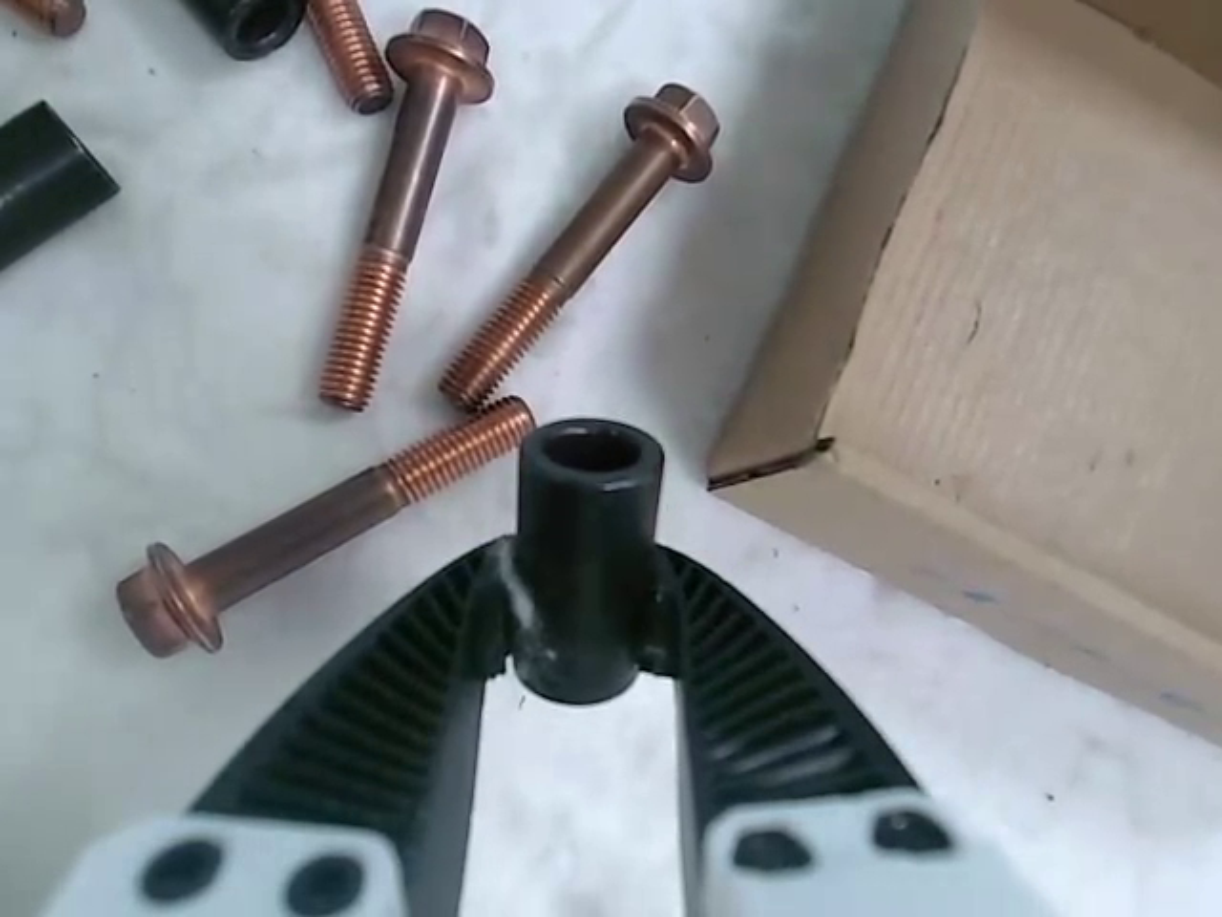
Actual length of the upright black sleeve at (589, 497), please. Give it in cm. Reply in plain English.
End to end, the upright black sleeve at (589, 497) spans about 4.4 cm.
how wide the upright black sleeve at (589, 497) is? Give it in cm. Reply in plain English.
The upright black sleeve at (589, 497) is roughly 2.2 cm across.
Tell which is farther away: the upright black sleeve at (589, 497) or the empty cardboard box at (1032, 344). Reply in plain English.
Of the upright black sleeve at (589, 497) and the empty cardboard box at (1032, 344), the one sitting further away is the empty cardboard box.
